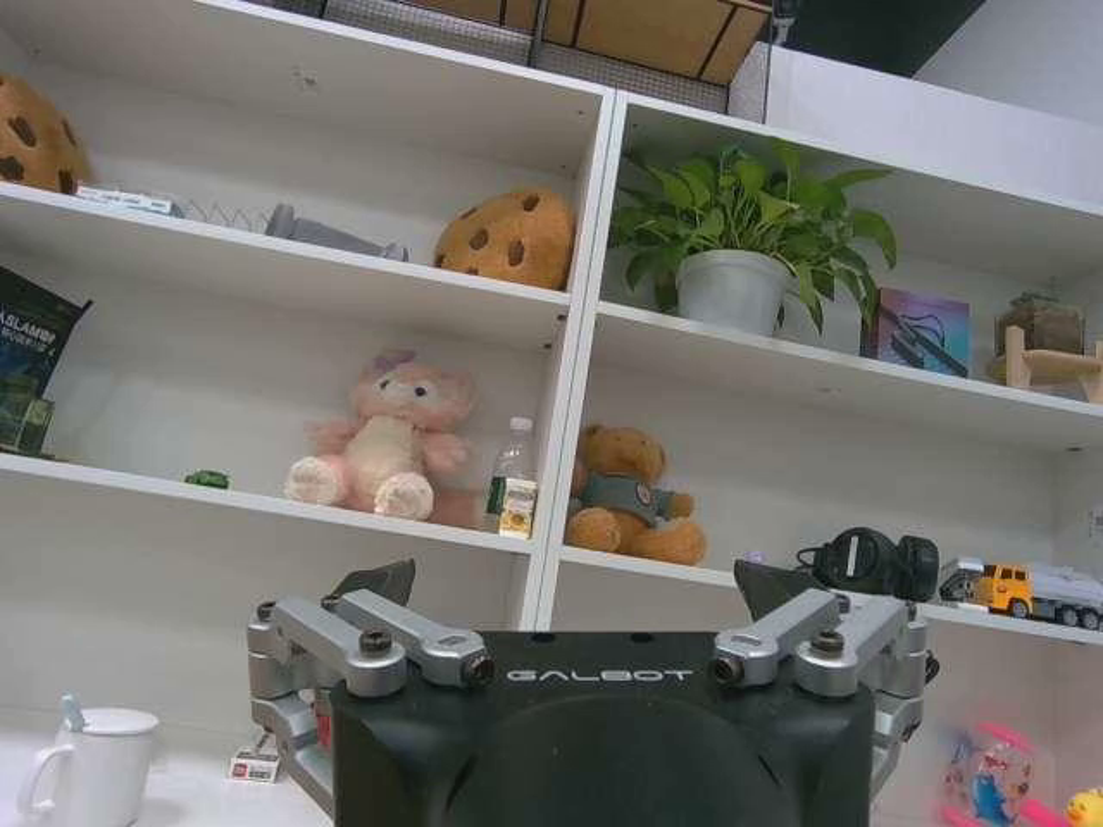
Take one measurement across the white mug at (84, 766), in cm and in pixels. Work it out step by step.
Actual size ≈ 10.1 cm
Edge pixels: (37, 756), (145, 779)
Size in the image = √((145 - 37)² + (779 - 756)²) = 110 px
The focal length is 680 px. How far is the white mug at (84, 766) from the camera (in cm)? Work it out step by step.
Depth = focal length × actual size / size in the image = 680 × 10.1 / 110 = 62.4 cm
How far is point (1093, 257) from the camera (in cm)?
121.3
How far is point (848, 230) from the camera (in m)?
1.041
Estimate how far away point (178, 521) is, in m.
1.027
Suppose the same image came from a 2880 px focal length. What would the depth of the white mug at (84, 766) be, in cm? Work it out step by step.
Depth = focal length × actual size / size in the image = 2880 × 10.1 / 110 = 264.4 cm
